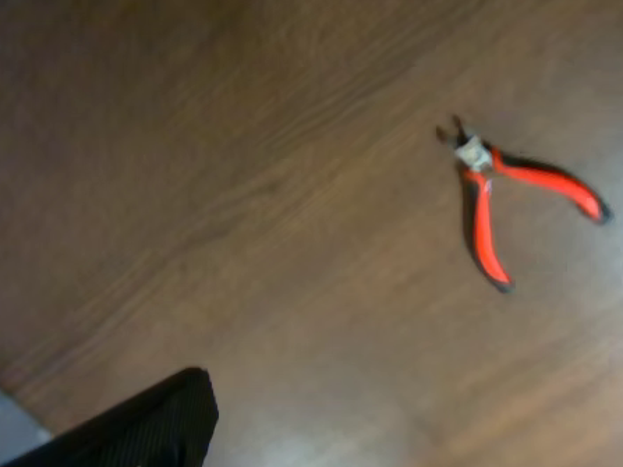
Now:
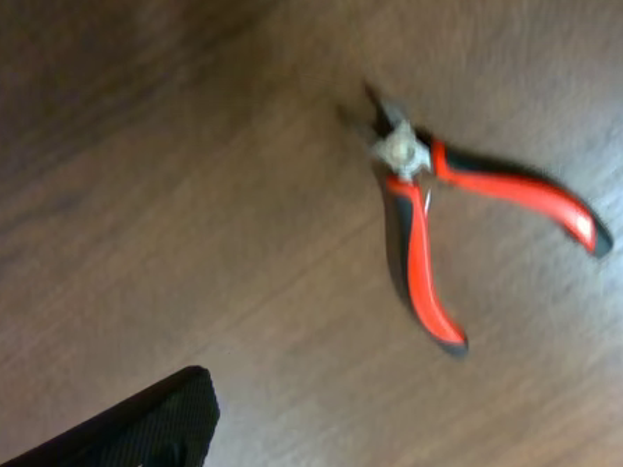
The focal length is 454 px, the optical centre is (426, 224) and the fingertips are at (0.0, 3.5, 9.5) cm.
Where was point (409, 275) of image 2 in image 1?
[475, 235]
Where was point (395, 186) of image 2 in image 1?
[468, 175]
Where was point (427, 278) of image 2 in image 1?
[488, 236]
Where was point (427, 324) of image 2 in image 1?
[486, 268]
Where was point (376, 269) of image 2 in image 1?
[454, 233]
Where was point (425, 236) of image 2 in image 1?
[487, 208]
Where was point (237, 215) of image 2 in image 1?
[366, 196]
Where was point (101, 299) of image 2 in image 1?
[282, 247]
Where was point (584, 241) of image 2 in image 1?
[590, 214]
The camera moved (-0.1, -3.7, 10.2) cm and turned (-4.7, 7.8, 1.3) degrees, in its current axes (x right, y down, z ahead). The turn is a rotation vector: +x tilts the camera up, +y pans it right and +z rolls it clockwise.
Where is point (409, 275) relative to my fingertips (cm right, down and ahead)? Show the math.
In image 1: (475, 235)
Lens distortion: small
Without the rotation = (475, 235) rotated by (4.7, -7.8, -1.3) degrees = (413, 197)
Disparity in y = 197 - 275 = -78 px
Pixels from centre = 197 - 224 = -27 px
Depth = (focal length * move down - pixels from centre * move ahead) / disparity = (454 * (-3.7) - (-27) * 10.2) / (-78) = (-1679.8 - (-275.4)) / (-78) = -1404.4 / (-78) = 18.0 cm
Right of the camera = (x - centre x) * depth / focal length = (409 - 426) * 18.0 / 454 = -0.7 cm
Down from the camera = (y - centre y) * depth / focal length = (275 - 224) * 18.0 / 454 = 2.0 cm
Offset = (right, down, depth) - fingertips = (-0.7, 2.0, 18.0) - (0.0, 3.5, 9.5) = (-0.7, -1.5, 8.5) cm
Is that point where the fingertips would close? no
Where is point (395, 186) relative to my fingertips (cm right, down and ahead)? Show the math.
In image 1: (468, 175)
Lens distortion: small
Without the rotation = (468, 175) rotated by (4.7, -7.8, -1.3) degrees = (405, 137)
Disparity in y = 137 - 186 = -49 px
Pixels from centre = 137 - 224 = -87 px
Depth = (focal length * move down - pixels from centre * move ahead) / disparity = (454 * (-3.7) - (-87) * 10.2) / (-49) = (-1679.8 - (-887.4)) / (-49) = -792.4 / (-49) = 16.2 cm
Right of the camera = (x - centre x) * depth / focal length = (395 - 426) * 16.2 / 454 = -1.1 cm
Down from the camera = (y - centre y) * depth / focal length = (186 - 224) * 16.2 / 454 = -1.4 cm
Offset = (right, down, depth) - fingertips = (-1.1, -1.4, 16.2) - (0.0, 3.5, 9.5) = (-1.1, -4.9, 6.7) cm
Is that point where the fingertips would close? no
